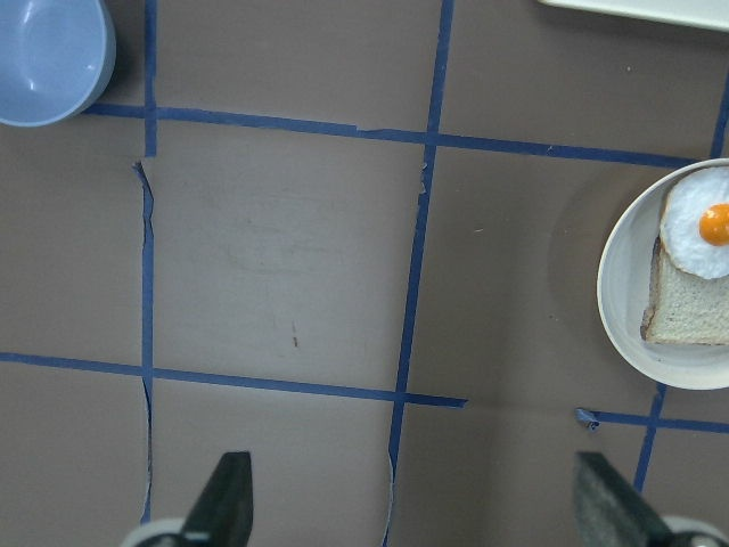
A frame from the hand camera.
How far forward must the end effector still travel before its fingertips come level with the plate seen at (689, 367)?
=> Around 30.8 centimeters forward.
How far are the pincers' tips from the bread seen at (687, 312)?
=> I'd put it at 39.4 centimeters.
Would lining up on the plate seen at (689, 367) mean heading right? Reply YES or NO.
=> YES
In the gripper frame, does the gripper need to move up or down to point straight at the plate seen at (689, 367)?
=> Move the gripper down.
